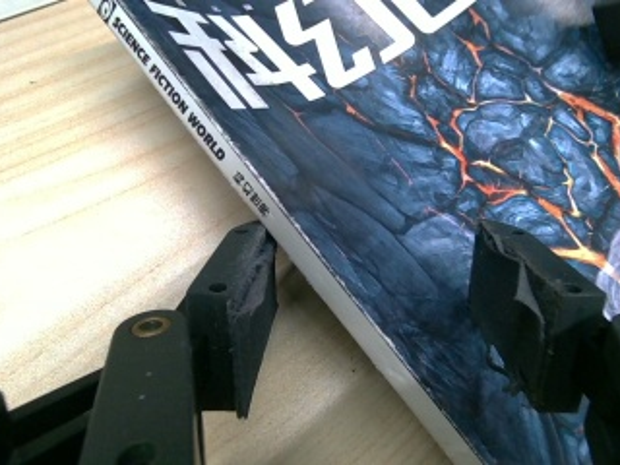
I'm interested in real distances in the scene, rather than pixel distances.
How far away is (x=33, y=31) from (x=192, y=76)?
7.5 centimetres

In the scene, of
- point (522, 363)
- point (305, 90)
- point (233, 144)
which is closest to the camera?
point (522, 363)

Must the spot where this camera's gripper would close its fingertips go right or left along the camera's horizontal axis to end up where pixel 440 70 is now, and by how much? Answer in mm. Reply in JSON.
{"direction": "right", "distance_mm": 23}

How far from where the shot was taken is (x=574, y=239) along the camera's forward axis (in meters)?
0.106

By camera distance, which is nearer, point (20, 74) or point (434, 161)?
point (434, 161)

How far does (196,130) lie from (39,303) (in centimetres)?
5.3

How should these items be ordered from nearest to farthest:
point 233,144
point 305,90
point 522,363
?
1. point 522,363
2. point 233,144
3. point 305,90

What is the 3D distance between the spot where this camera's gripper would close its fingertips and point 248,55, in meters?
0.064

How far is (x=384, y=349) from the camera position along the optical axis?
0.255 ft

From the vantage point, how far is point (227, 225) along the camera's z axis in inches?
4.48

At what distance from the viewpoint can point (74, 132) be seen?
0.121 m

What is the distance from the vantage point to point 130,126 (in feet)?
0.409

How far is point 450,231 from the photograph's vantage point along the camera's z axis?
9.9cm

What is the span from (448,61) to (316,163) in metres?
0.064

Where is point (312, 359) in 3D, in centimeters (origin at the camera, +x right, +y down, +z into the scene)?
(0.1, 3.0, 10.1)

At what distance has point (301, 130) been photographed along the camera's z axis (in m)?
0.104

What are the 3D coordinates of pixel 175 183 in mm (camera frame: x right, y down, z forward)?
(-37, -14, 118)

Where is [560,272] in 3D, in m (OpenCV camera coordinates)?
(0.043, 0.007, 0.068)

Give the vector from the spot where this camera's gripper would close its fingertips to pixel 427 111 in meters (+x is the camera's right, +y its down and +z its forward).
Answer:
(0.016, -0.041, 0.007)

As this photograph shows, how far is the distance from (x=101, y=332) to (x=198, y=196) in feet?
0.135

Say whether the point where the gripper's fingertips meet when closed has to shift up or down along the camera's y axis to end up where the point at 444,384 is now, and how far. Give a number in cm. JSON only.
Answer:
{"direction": "down", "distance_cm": 2.3}

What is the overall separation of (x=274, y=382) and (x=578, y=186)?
0.100 m

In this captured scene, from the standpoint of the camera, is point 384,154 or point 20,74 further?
point 20,74

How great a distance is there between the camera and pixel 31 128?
0.120m

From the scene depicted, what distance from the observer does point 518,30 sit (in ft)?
0.465

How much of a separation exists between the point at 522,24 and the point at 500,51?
0.058 ft

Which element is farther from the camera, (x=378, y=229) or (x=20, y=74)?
(x=20, y=74)
